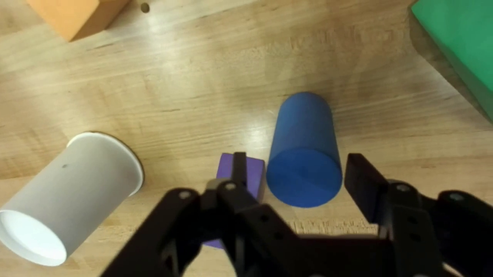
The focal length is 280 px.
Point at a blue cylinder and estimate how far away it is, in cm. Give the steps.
Position in the image: (303, 167)
Endpoints: (270, 149), (337, 149)
Size in the image = 337 - 270 = 67 px
True size ≈ 3.3 cm
Depth = focal length * true size / size in the image = 280 * 3.3 / 67 = 13.8 cm
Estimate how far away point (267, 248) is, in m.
0.080
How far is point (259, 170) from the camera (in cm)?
23.4
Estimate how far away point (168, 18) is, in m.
0.195
